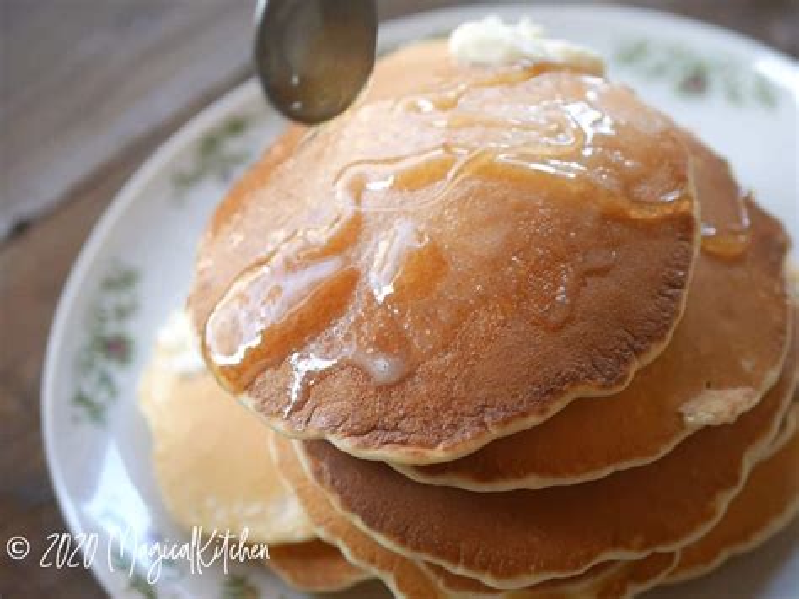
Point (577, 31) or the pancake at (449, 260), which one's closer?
the pancake at (449, 260)

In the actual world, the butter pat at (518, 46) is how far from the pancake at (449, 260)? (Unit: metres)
0.064m

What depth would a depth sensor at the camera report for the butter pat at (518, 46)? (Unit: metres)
0.345m

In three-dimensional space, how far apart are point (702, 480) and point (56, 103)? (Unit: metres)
0.249m

